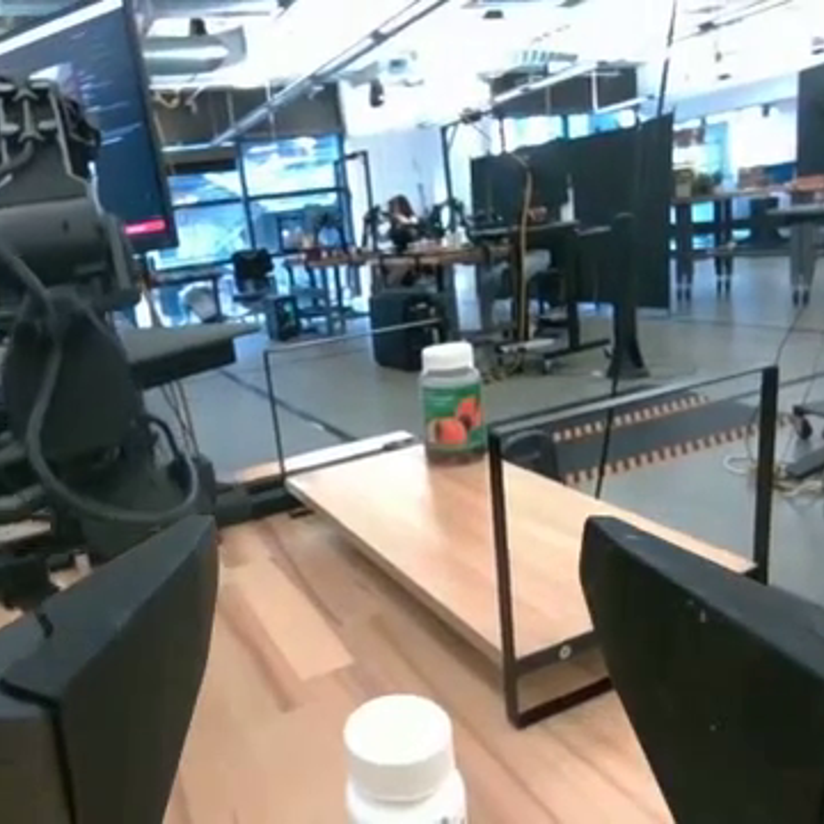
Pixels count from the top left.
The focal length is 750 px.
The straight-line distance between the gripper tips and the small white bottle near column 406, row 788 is 21.2 centimeters.
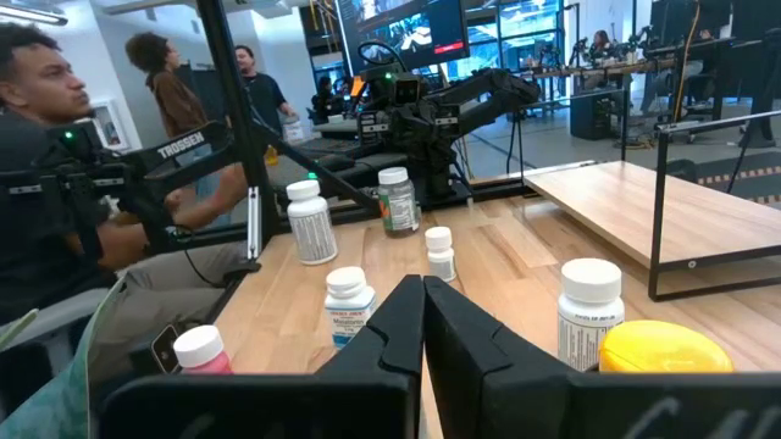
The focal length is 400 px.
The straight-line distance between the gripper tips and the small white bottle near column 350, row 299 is 28.9 centimeters.
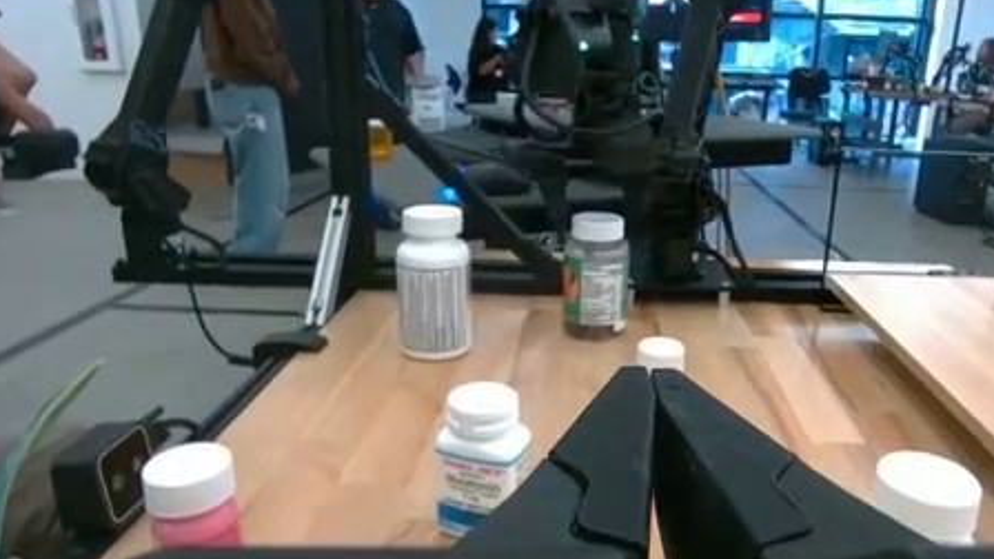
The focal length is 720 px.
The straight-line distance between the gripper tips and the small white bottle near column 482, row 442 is 29.0 centimeters.
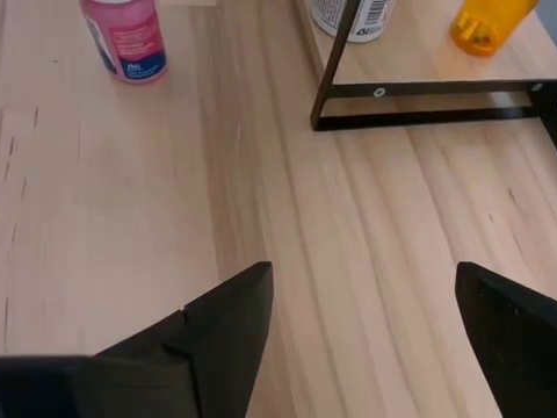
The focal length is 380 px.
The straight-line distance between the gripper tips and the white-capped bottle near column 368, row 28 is 18.2 centimeters.
